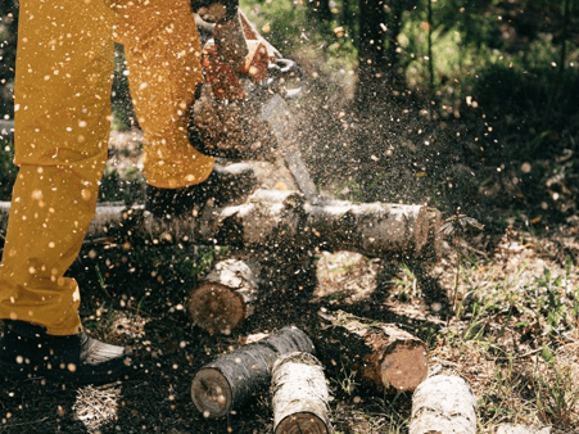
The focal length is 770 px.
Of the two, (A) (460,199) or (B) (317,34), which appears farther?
(B) (317,34)

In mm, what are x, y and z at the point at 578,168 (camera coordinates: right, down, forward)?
(1569, -262, 4180)

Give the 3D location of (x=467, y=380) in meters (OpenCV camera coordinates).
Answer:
(0.62, 0.56, 2.66)

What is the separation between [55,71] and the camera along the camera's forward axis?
2346mm

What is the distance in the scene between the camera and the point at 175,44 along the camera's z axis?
300 cm

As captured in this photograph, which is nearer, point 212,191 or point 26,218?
point 26,218

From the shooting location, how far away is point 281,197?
10.3ft

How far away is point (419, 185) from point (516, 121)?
95 centimetres

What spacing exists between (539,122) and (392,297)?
1.87m

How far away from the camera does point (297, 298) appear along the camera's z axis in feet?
10.4

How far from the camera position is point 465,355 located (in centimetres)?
280

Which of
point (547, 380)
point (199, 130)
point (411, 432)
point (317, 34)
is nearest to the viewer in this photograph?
point (411, 432)

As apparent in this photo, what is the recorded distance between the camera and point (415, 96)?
4.52 metres

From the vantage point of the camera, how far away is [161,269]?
3.32 metres

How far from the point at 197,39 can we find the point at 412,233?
1.15 meters

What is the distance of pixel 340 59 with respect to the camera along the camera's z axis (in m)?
4.78

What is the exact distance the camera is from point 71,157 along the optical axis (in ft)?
7.95

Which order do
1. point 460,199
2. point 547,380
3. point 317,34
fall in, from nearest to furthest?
point 547,380 → point 460,199 → point 317,34

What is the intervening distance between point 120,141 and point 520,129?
234 cm

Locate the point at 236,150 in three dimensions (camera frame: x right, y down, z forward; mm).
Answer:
(-211, -265, 3091)

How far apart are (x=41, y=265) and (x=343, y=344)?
1.02 meters

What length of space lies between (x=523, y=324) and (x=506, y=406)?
538 millimetres

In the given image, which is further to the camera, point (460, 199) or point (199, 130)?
point (460, 199)
